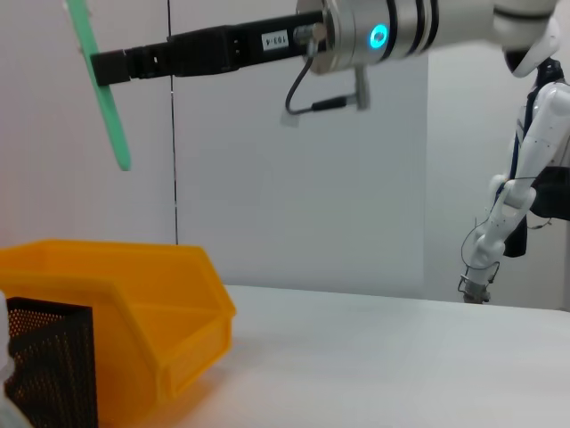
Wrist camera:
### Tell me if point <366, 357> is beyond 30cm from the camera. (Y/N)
Y

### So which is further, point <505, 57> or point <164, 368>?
My answer is point <505, 57>.

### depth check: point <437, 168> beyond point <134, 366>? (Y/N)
Y

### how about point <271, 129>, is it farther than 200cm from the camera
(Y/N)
N

